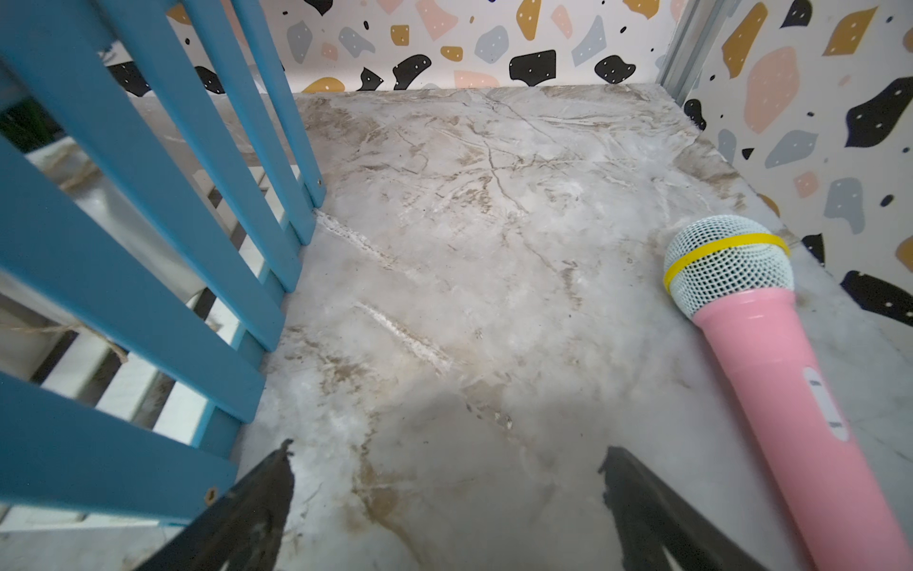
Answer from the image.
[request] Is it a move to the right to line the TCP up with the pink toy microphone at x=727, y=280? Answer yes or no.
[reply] yes
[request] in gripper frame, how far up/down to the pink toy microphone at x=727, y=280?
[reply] 22mm up
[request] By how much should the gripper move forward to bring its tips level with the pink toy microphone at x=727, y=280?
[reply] 72mm
